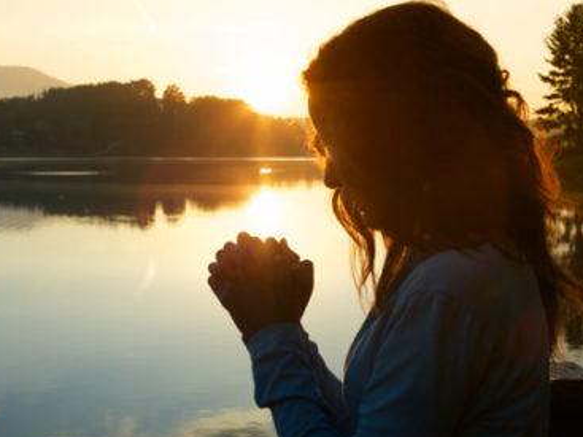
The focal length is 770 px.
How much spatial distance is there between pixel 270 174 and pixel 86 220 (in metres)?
47.0

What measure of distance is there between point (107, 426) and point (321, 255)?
1348cm

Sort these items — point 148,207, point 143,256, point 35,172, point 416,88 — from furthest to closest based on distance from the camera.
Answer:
point 35,172, point 148,207, point 143,256, point 416,88

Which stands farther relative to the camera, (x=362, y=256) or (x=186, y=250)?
(x=186, y=250)

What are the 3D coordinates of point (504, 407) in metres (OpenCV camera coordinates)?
(0.28, 0.25, 1.00)

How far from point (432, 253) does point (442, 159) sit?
13cm

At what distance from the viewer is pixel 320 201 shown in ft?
144

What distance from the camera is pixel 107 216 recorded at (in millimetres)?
33115

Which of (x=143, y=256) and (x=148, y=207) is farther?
(x=148, y=207)

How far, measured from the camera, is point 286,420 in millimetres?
1093

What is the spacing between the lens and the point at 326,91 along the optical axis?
3.65 feet

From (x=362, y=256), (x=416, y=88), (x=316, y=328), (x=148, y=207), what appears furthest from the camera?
(x=148, y=207)

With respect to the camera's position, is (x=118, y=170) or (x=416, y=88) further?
(x=118, y=170)

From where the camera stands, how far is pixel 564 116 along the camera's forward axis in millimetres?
63382

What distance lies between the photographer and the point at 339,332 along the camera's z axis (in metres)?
14.1

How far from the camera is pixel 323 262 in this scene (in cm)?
2169

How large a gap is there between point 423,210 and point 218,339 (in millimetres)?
13440

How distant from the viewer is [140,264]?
21.8m

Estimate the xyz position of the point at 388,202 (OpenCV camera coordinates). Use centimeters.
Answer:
(14, -2, 110)

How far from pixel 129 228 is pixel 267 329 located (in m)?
29.0

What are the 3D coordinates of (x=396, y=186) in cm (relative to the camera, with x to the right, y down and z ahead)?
(15, -5, 109)

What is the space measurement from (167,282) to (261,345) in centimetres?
1840

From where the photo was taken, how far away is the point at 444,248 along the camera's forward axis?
1.02 meters
